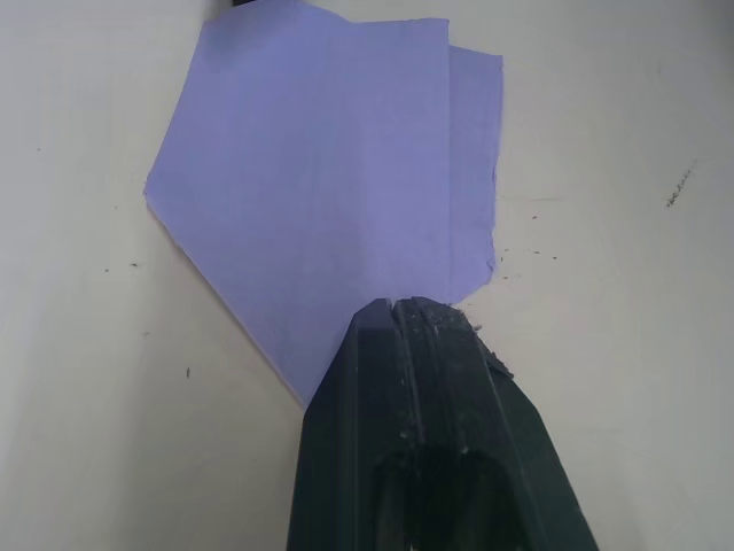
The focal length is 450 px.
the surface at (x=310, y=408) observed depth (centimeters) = 6.9
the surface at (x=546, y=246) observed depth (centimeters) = 11.5
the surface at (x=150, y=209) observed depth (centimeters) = 10.9
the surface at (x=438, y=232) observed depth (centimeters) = 10.6
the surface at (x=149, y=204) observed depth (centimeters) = 10.9
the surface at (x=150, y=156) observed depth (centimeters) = 11.5
